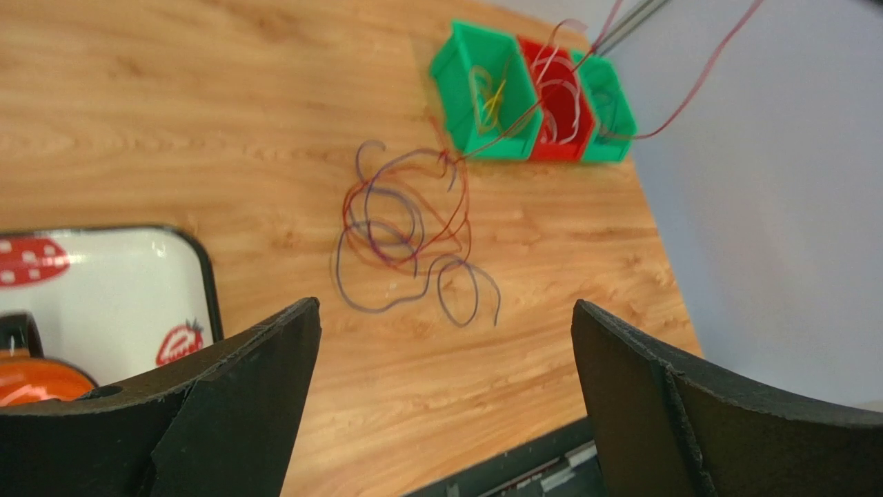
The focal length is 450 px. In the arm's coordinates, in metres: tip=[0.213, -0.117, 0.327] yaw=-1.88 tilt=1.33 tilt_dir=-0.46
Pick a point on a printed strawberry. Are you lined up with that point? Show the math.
Printed strawberry: at (35, 261)
Spot straight below the gripper: (260, 393)
Error right in the image: about -0.183 m
Error up in the image: about 0.087 m
Image right, in the arm's axes = (cos(yaw), sin(yaw)) = (cos(-1.88), sin(-1.88)) = (-0.304, -0.953)
Image up, in the arm's axes = (-sin(yaw), cos(yaw)) = (0.953, -0.304)
Move = error right * image right + error up * image up = -0.183 * (-0.304, -0.953) + 0.087 * (0.953, -0.304) = (0.139, 0.148) m
New position = tip + move = (0.213, -0.117) + (0.139, 0.148) = (0.352, 0.031) m
Distance to move = sqrt(0.139^2 + 0.148^2) = 0.203 m
Lined up (within 0.02 m)? 0.203 >= 0.02, so no
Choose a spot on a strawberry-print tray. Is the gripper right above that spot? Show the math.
Strawberry-print tray: at (112, 285)
Spot straight below the gripper: (260, 393)
Error right in the image: about -0.132 m
Error up in the image: about 0.078 m
Image right, in the arm's axes = (cos(yaw), sin(yaw)) = (cos(-1.88), sin(-1.88)) = (-0.304, -0.953)
Image up, in the arm's axes = (-sin(yaw), cos(yaw)) = (0.953, -0.304)
Move = error right * image right + error up * image up = -0.132 * (-0.304, -0.953) + 0.078 * (0.953, -0.304) = (0.114, 0.102) m
New position = tip + move = (0.213, -0.117) + (0.114, 0.102) = (0.327, -0.015) m
Distance to move = sqrt(0.114^2 + 0.102^2) = 0.153 m
Lined up (within 0.02 m)? 0.153 >= 0.02, so no
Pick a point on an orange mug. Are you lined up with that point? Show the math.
Orange mug: at (38, 378)
Spot straight below the gripper: (260, 393)
Error right in the image: about -0.145 m
Error up in the image: about -0.005 m, after correcting for the viewing angle (in raw pixels, the point is above the landing spot)
Image right, in the arm's axes = (cos(yaw), sin(yaw)) = (cos(-1.88), sin(-1.88)) = (-0.304, -0.953)
Image up, in the arm's axes = (-sin(yaw), cos(yaw)) = (0.953, -0.304)
Move = error right * image right + error up * image up = -0.145 * (-0.304, -0.953) + (-0.005) * (0.953, -0.304) = (0.039, 0.140) m
New position = tip + move = (0.213, -0.117) + (0.039, 0.140) = (0.252, 0.023) m
Distance to move = sqrt(0.039^2 + 0.140^2) = 0.145 m
Lined up (within 0.02 m)? 0.145 >= 0.02, so no
